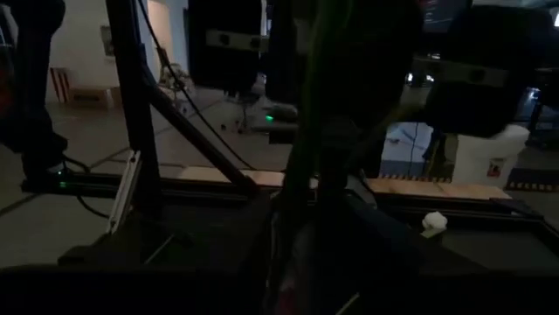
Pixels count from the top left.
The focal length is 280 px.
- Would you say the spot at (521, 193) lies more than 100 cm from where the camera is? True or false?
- True
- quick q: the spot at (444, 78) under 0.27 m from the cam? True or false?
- True
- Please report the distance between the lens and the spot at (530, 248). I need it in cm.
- About 45.4 cm
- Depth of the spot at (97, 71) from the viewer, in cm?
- About 483.8 cm
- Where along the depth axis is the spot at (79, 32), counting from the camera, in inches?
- About 182.1 in
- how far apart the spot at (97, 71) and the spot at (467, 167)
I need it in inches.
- About 219.1 in
